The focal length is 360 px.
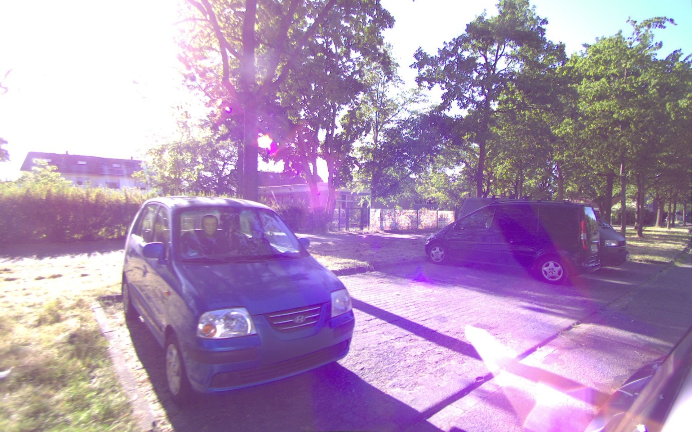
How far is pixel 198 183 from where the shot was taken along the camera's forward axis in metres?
35.3

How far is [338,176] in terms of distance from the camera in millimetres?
22775

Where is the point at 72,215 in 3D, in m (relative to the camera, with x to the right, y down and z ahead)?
(-9.43, 0.12, 12.58)

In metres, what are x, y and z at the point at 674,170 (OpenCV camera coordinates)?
(21.22, -2.54, 22.79)

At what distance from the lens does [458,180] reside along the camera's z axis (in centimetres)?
2997

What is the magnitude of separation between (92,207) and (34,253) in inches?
142

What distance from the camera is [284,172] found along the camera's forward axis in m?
22.7

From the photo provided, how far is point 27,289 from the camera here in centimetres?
517

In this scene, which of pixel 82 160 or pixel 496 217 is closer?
pixel 496 217

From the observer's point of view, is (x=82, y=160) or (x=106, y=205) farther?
(x=82, y=160)

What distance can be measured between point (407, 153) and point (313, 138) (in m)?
6.27

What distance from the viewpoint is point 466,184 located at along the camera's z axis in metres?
30.3

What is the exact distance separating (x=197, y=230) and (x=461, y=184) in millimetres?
28477

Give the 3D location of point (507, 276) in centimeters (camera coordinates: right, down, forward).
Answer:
(383, 144, 826)

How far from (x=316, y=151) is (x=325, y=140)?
1.16 meters

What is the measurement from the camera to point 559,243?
25.7 ft

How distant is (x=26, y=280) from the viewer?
6.18 m

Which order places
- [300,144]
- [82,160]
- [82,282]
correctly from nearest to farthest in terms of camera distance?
1. [82,282]
2. [300,144]
3. [82,160]

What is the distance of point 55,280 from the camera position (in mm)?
6034

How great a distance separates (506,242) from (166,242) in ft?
24.9

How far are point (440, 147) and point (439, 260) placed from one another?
50.9ft

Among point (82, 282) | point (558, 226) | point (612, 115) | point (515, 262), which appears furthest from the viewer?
point (612, 115)
